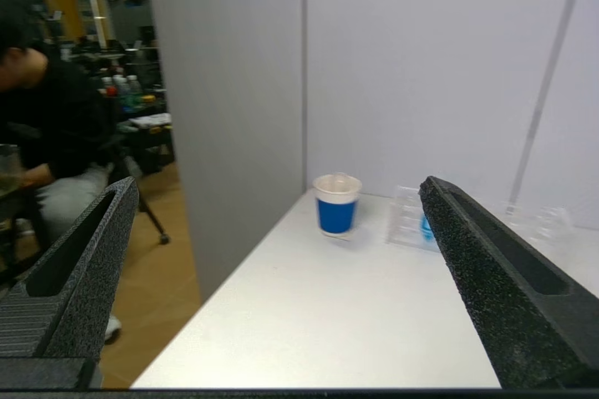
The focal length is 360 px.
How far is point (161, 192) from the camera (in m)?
2.65
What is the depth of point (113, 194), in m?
0.11
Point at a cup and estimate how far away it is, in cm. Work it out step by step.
Position in the image: (338, 187)
Edges: (336, 173), (344, 235)
Apparent size = sqrt((344 - 336)**2 + (235 - 173)**2) = 63 px
Real size ~ 11.2 cm
Distance from the camera = focal length * real size / apparent size = 360 * 11.2 / 63 = 64.0 cm
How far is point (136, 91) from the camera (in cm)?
218.6
